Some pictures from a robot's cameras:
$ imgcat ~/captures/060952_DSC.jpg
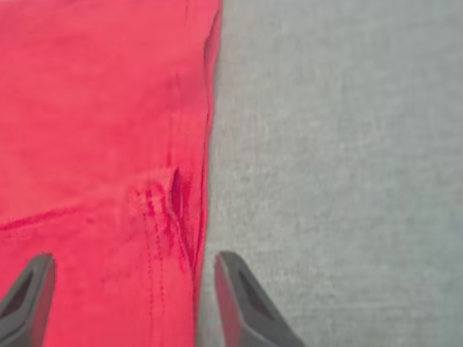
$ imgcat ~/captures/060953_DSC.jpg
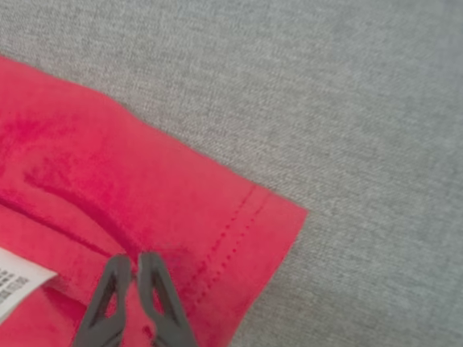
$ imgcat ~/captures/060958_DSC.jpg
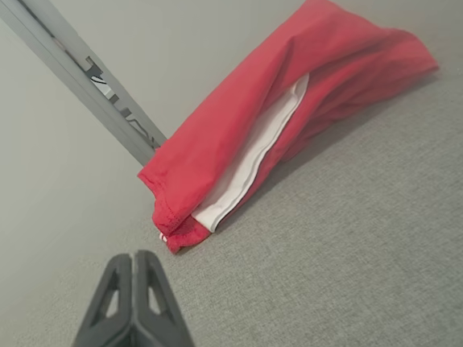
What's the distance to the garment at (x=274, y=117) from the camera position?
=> around 31.3 centimetres
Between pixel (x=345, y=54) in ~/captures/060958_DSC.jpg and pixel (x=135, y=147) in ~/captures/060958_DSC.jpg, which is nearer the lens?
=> pixel (x=345, y=54) in ~/captures/060958_DSC.jpg
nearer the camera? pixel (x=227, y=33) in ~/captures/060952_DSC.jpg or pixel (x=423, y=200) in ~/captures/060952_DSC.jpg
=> pixel (x=423, y=200) in ~/captures/060952_DSC.jpg
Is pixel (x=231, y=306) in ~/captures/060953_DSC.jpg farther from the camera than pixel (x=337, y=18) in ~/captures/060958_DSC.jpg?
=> no
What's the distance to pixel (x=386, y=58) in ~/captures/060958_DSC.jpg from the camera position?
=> around 30.3 centimetres
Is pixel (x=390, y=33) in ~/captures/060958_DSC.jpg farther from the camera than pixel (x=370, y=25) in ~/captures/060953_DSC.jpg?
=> yes
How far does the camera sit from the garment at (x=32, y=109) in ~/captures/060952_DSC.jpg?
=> around 20.4 centimetres
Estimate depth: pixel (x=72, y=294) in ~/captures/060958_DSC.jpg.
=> around 38.4 centimetres
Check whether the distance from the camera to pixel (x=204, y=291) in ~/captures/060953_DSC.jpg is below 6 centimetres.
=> no
